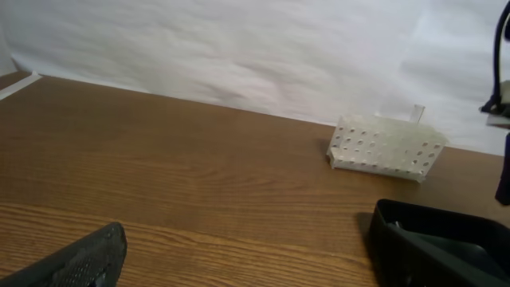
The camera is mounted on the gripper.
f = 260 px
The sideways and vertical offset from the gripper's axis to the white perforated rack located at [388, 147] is 226 millimetres to the right and 136 millimetres down.
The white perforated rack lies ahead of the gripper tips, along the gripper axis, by 354 millimetres.
